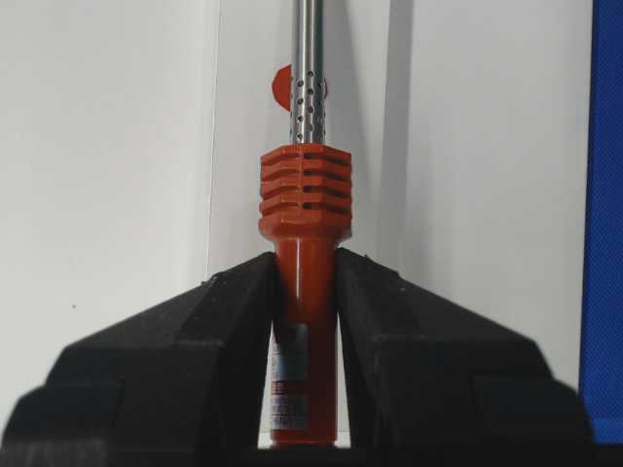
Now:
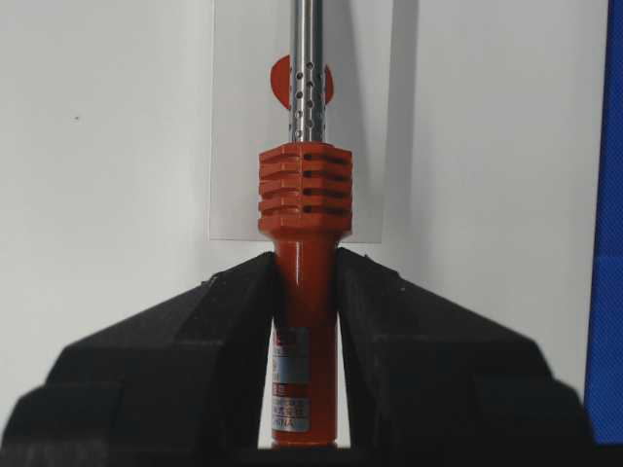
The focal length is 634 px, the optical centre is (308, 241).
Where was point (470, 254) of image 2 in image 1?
hidden
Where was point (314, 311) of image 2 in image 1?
moved
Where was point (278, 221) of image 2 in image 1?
moved
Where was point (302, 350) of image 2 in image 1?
moved
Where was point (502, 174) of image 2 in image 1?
hidden
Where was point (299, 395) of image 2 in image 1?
moved
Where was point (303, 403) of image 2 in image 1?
moved
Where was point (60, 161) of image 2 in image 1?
hidden
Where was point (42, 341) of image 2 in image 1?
out of view
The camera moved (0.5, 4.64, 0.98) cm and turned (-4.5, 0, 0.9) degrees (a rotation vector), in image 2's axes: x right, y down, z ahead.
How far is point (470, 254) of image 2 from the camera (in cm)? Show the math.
Same point in image 1: hidden, so can't triangulate
Depth by eye ≈ 20.9 cm
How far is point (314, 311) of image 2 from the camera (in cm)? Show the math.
Same point in image 1: it moved, so can't triangulate
Depth by eye ≈ 15.0 cm
